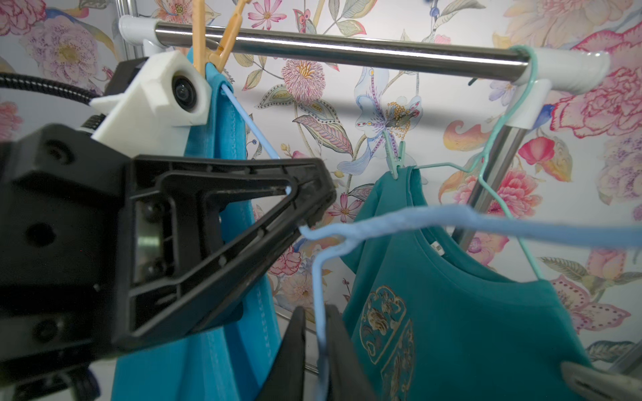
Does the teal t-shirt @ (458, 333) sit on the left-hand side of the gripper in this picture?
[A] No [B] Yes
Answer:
[A]
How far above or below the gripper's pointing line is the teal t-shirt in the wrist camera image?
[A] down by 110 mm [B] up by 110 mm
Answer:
[A]
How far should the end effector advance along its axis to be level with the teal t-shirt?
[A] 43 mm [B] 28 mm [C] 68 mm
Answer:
[C]
